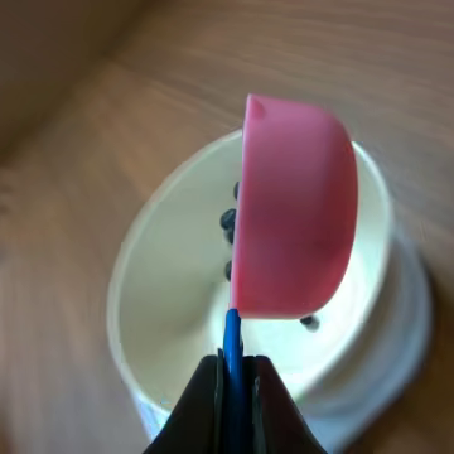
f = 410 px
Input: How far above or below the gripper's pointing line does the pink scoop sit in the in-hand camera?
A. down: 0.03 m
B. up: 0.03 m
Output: B
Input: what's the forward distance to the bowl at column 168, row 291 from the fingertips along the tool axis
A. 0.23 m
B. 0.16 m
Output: B
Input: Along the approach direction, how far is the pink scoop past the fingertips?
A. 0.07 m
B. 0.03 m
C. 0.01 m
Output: B
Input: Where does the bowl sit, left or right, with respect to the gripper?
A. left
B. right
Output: A
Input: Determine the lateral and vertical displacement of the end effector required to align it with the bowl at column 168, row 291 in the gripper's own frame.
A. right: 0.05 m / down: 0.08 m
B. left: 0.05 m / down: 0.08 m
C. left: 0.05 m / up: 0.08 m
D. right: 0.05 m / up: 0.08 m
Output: B
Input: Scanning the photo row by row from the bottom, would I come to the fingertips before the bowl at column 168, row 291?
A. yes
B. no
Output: A
